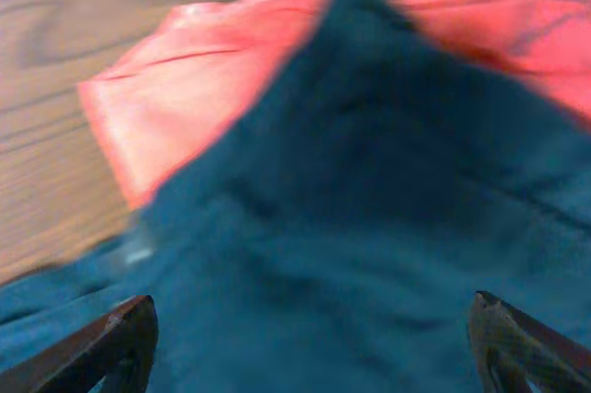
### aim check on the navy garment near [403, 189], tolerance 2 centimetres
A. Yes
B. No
B

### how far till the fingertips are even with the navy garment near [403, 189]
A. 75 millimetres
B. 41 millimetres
A

